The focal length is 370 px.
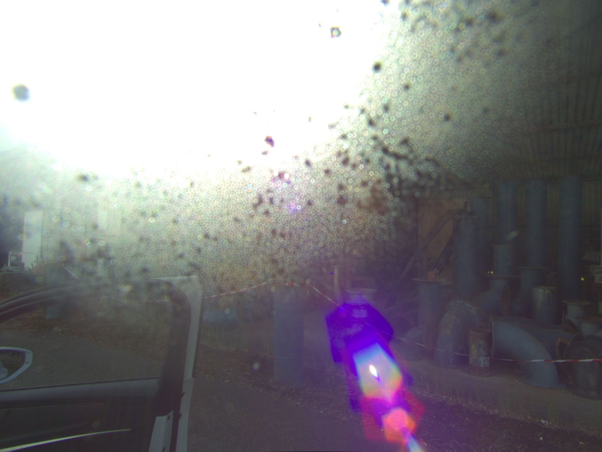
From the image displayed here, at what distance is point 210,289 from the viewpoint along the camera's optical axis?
6803mm

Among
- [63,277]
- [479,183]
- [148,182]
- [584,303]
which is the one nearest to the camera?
[584,303]

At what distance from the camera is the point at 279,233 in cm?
1660

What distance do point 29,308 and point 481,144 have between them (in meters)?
12.5

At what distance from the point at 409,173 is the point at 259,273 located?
1030 centimetres

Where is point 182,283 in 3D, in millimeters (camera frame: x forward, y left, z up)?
(6444, 2046, -966)

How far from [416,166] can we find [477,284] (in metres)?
9.83

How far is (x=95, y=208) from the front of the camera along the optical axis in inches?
478

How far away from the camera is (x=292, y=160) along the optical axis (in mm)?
15477

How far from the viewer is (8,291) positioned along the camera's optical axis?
7704 millimetres

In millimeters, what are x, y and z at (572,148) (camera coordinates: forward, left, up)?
(11820, -8846, 2435)

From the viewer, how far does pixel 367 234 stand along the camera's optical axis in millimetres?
19738

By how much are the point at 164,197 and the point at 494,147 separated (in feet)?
36.2

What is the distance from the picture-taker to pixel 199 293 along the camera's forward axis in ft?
23.1

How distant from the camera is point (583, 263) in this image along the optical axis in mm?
5801

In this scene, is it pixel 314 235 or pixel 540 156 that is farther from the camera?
pixel 314 235

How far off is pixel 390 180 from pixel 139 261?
1209 centimetres

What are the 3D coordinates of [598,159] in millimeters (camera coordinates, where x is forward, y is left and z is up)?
(12637, -10392, 2226)

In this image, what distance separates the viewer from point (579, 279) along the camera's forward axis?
227 inches

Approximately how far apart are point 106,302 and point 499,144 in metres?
12.0

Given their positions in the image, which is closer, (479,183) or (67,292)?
(67,292)

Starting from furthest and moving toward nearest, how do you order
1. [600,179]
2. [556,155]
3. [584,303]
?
1. [600,179]
2. [556,155]
3. [584,303]

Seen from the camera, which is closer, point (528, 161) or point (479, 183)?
point (528, 161)
